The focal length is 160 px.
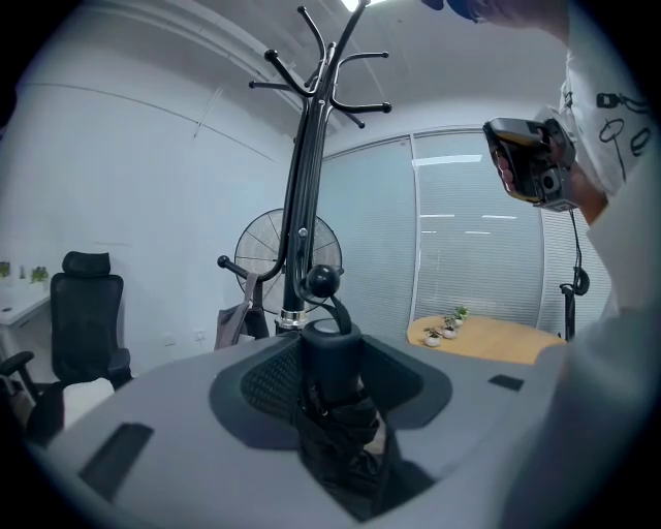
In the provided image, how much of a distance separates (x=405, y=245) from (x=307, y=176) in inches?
48.96

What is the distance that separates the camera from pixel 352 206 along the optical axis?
5.020 feet

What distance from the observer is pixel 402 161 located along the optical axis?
4.143 feet

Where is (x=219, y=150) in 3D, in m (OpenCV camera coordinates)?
(-0.986, -1.001, 1.021)

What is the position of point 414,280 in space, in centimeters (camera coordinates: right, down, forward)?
(70.3, 14.7, 120.4)

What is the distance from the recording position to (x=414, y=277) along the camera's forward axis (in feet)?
3.964

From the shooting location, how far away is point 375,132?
139.6cm

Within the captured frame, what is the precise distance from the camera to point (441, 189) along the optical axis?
1092mm

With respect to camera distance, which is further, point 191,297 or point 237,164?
point 237,164

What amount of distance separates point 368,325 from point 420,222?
3.474 ft

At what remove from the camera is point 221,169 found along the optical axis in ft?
3.537

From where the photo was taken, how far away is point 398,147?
127.7cm

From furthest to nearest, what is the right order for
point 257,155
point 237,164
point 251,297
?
1. point 257,155
2. point 237,164
3. point 251,297

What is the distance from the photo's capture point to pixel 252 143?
127.4 cm

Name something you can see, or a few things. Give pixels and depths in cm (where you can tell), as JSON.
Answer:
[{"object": "coat stand", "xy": [301, 186], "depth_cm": 21.1}, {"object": "ball-tipped hook", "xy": [322, 278]}]

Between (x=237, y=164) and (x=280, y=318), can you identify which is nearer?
(x=280, y=318)

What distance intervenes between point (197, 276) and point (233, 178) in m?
0.918

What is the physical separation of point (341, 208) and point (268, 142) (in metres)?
1.151
